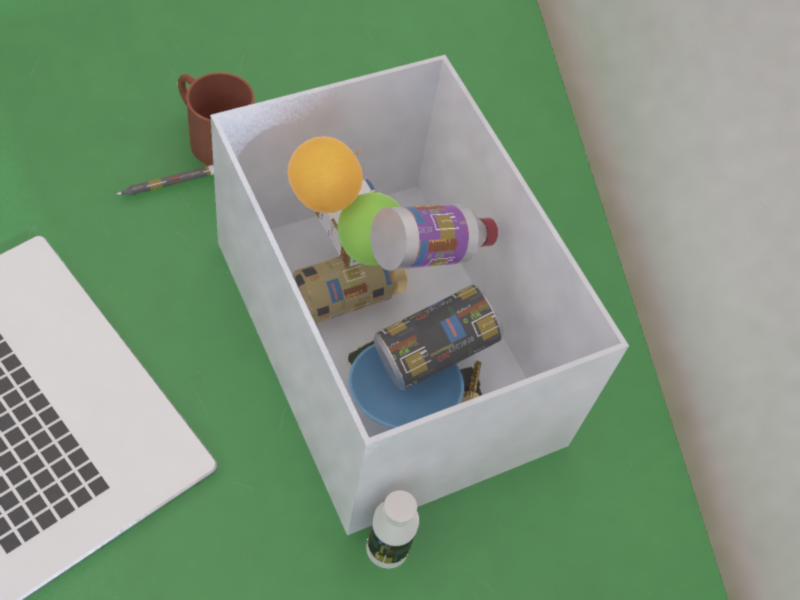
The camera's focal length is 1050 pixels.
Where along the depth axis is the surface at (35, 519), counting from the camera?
101.1 centimetres
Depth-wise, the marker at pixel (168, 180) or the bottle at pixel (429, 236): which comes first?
the bottle
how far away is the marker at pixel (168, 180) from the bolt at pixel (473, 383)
43.9 centimetres
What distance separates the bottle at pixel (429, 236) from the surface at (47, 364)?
42.8 centimetres
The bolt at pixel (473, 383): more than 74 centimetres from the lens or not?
yep
